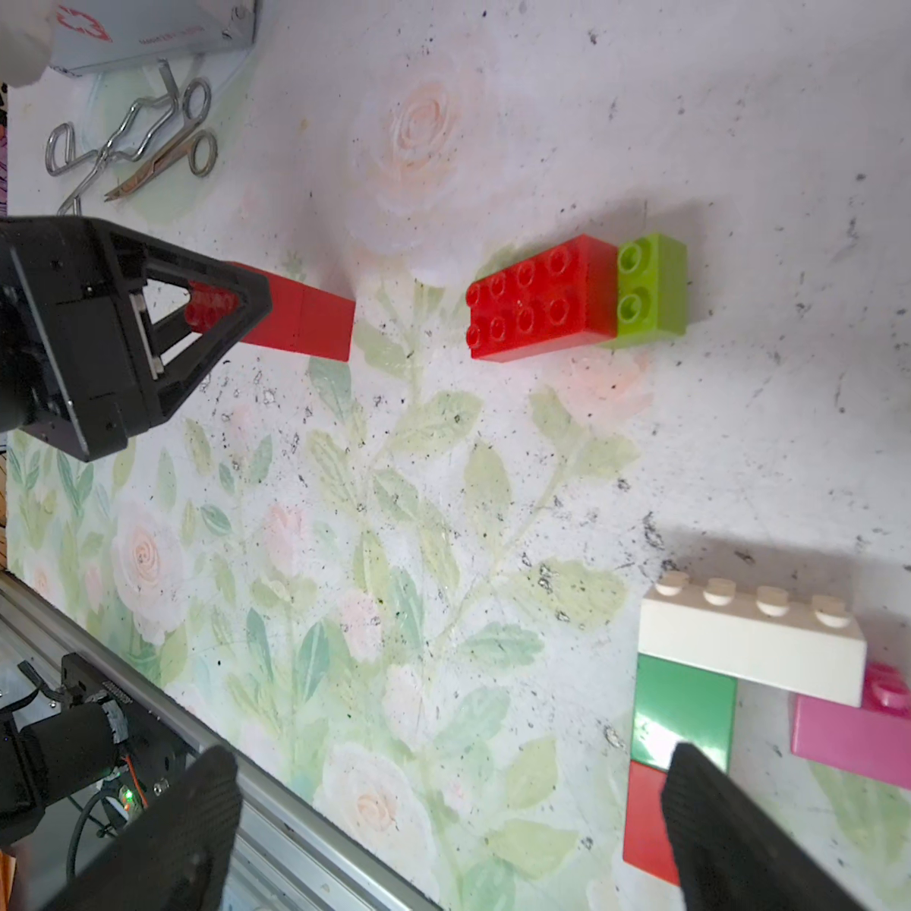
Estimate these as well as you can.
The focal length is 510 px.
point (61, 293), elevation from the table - 152 mm.
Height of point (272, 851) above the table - 0 mm.
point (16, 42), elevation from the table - 153 mm.
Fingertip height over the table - 142 mm.
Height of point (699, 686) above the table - 31 mm.
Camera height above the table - 219 mm.
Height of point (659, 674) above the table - 31 mm.
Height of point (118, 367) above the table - 136 mm.
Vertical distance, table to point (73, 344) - 149 mm.
